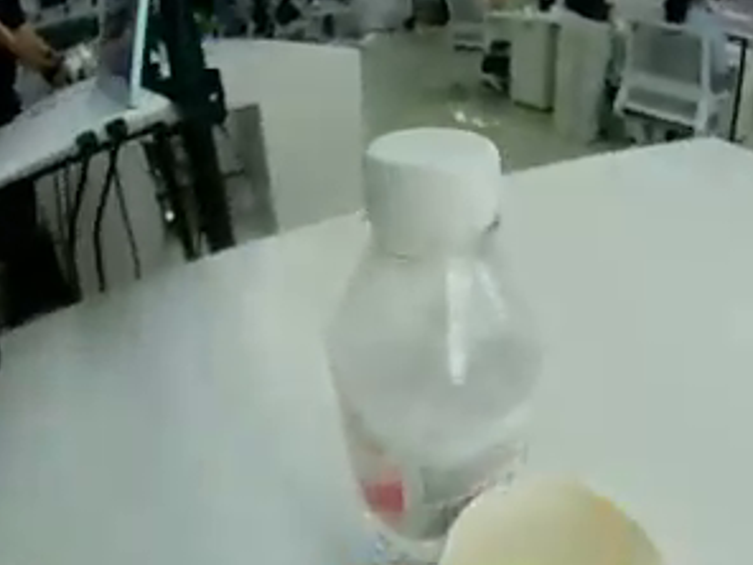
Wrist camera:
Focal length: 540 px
Suppose the robot is aiming for the paper cup but is positioned above the white cap at x=428, y=176 by mistake. To fix this, should it move left or right?
right
Someone sees this photo reflected in a mirror. Which half, left or right, should they look at to find the paper cup?
left
